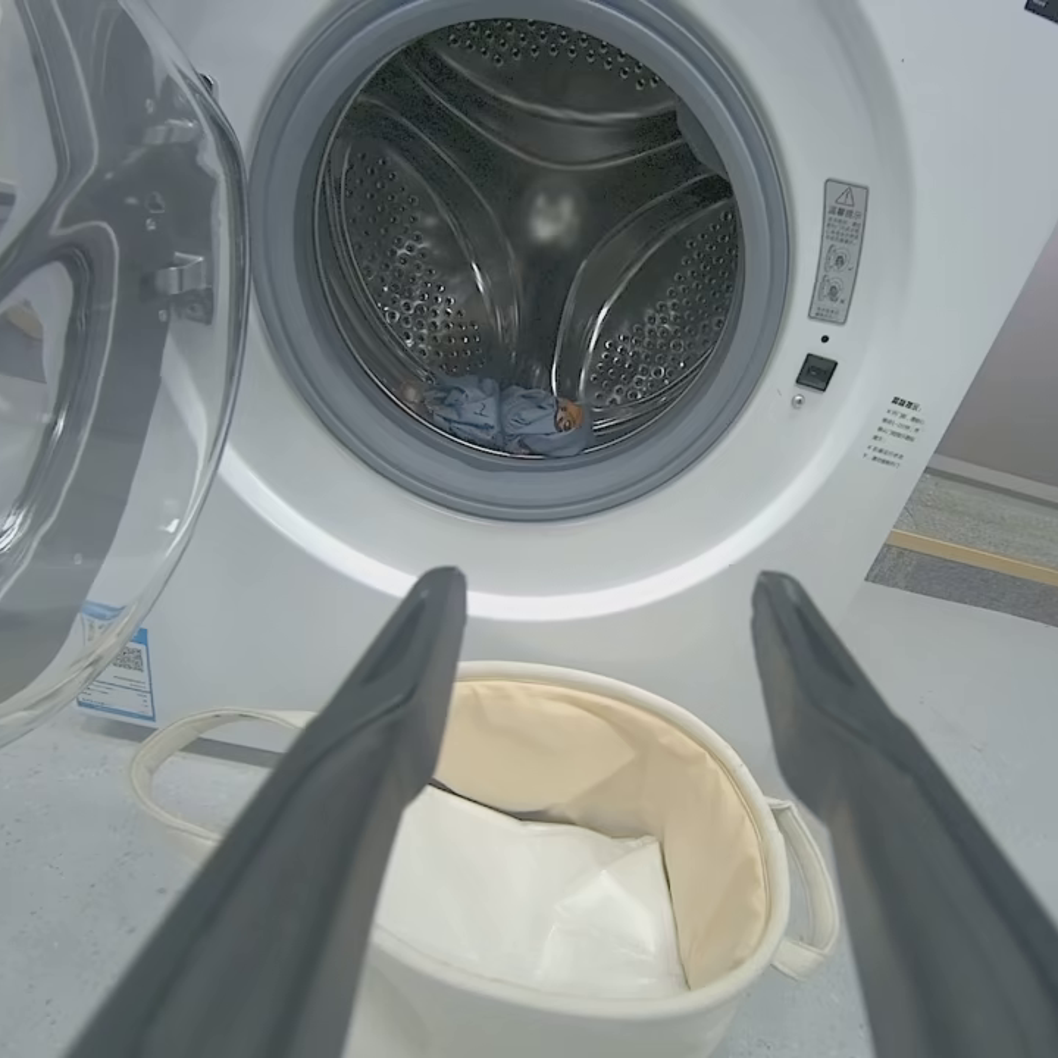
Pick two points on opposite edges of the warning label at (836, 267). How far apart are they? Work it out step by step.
Real span ≈ 8.4 cm
Edge pixels: (830, 323), (847, 183)
Apparent span = √((847 − 830)² + (323 − 183)²) = 141 px
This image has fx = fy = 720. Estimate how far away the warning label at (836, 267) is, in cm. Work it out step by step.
Depth = focal length × real span ÷ apparent span = 720 × 8.4 ÷ 141 = 42.9 cm
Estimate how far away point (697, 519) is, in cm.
54.3
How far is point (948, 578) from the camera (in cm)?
131.8
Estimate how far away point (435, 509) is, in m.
0.540
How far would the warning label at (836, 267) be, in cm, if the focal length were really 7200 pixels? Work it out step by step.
Depth = focal length × real span ÷ apparent span = 7200 × 8.4 ÷ 141 = 428.9 cm
